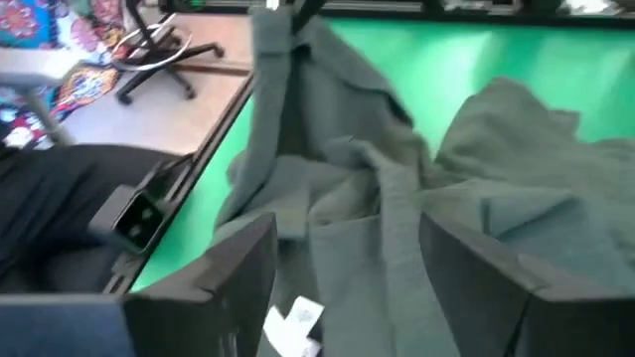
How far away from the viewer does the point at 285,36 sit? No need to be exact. 235 mm
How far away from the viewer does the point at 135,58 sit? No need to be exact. 2101 mm
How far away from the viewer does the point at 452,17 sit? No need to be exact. 475 mm
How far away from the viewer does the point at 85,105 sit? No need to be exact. 2012 mm
